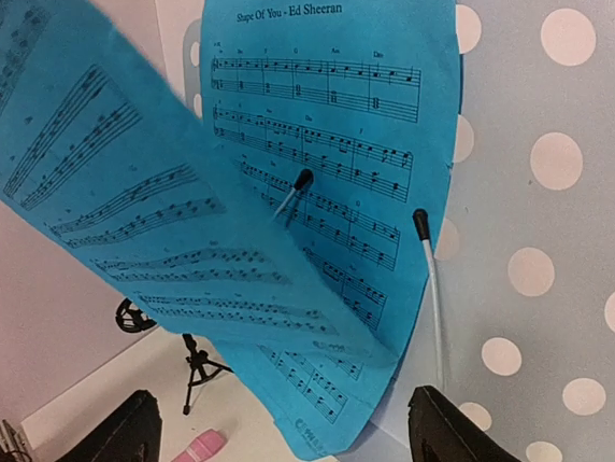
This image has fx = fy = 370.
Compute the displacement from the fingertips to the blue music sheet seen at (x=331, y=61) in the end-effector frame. 22 millimeters right, 84 millimeters up and 114 millimeters forward
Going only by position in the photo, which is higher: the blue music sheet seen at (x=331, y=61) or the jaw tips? the blue music sheet seen at (x=331, y=61)
